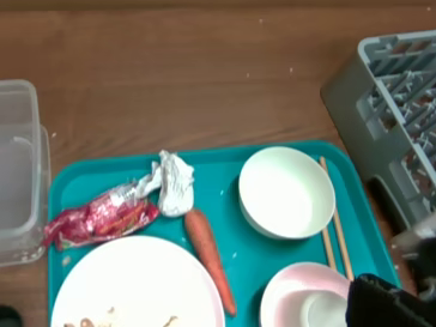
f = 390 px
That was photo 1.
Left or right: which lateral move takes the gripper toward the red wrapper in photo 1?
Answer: left
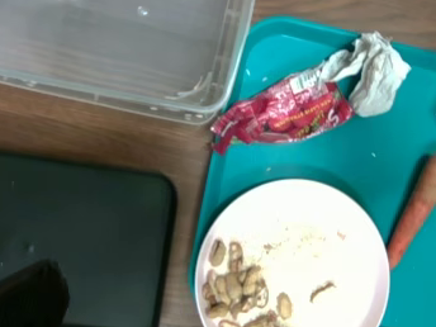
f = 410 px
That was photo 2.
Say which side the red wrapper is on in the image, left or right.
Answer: right
